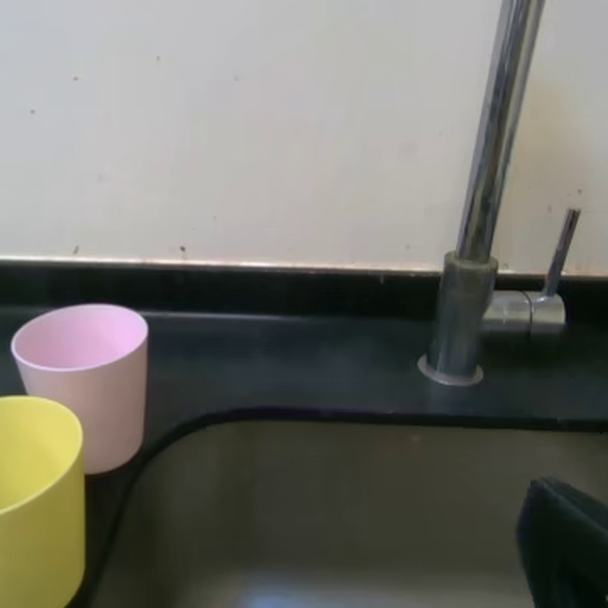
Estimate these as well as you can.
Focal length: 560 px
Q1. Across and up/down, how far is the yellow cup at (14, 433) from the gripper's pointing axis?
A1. left 11.6 centimetres, down 9.9 centimetres

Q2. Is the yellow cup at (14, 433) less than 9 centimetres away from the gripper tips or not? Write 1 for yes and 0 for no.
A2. 0

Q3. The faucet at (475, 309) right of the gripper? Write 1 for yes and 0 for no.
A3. 1

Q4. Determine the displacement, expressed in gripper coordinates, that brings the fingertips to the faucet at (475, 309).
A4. right 14.8 centimetres, down 11.0 centimetres, forward 27.1 centimetres

